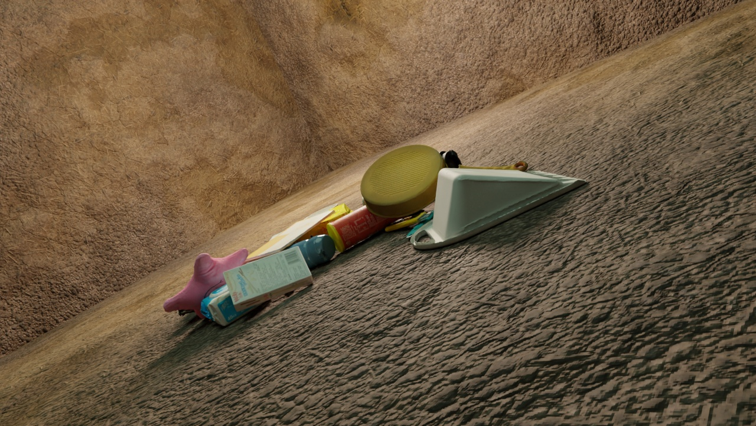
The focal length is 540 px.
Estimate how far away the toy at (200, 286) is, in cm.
116.2
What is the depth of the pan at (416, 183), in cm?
116.1
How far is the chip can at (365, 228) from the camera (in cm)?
121.4
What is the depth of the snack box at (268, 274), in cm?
105.6
